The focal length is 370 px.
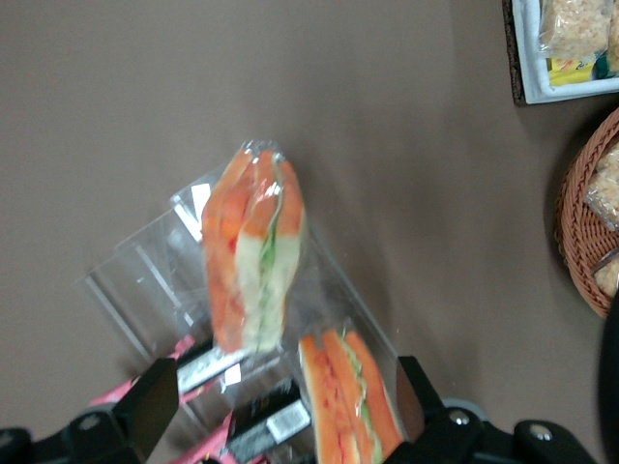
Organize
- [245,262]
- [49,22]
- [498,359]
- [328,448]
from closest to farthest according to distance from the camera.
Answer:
[245,262], [328,448], [49,22], [498,359]

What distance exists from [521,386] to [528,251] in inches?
6.89

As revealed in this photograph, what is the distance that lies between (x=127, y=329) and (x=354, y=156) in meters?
0.334

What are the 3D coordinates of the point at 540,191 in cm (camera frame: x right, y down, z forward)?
(27.8, -5.0, 45.4)

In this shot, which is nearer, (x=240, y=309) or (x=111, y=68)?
(x=240, y=309)

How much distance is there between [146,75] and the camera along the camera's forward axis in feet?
1.346

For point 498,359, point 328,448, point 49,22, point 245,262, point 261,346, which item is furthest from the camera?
point 498,359

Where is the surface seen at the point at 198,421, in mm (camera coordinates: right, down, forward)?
(-138, 228, 446)

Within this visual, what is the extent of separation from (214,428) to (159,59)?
435mm

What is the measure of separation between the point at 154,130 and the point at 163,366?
0.352 metres

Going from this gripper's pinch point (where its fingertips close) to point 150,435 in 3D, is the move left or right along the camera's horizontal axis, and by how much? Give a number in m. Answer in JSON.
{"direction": "left", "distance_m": 0.042}

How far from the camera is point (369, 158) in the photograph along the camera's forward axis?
1.431ft

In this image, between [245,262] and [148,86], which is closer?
[245,262]

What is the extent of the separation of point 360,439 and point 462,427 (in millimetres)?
145

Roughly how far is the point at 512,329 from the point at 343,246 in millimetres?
242

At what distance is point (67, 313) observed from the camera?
427 millimetres

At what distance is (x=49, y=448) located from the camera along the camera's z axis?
0.095m

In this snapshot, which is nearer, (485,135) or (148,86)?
(148,86)

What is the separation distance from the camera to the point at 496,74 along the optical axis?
17.22 inches

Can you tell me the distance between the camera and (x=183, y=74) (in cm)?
41.3

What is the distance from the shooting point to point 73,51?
1.322 ft

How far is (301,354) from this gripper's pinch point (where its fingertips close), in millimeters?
137

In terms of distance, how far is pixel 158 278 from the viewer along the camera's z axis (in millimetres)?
431

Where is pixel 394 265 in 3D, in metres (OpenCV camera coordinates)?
(0.097, 0.040, 0.450)

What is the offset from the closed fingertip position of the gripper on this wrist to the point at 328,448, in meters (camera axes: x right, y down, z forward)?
(0.018, 0.073, 0.062)

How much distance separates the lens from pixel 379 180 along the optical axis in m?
0.439

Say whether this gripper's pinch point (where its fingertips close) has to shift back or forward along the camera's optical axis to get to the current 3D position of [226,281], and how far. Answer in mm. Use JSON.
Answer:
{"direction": "forward", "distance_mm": 55}
